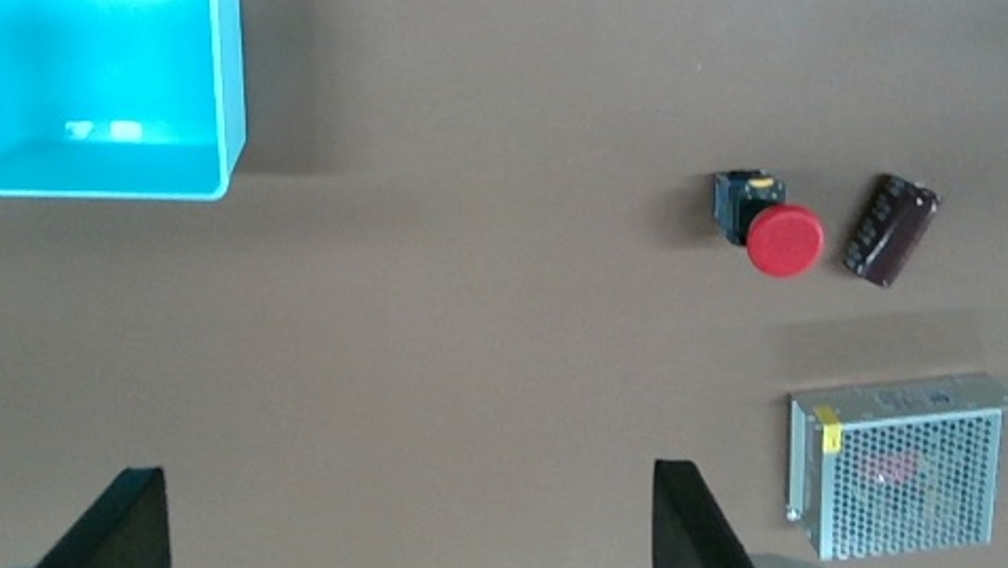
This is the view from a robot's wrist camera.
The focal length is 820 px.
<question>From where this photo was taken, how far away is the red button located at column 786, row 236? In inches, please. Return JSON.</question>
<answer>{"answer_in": 16.1}</answer>
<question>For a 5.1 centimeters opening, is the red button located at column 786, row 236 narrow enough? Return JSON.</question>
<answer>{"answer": true}</answer>
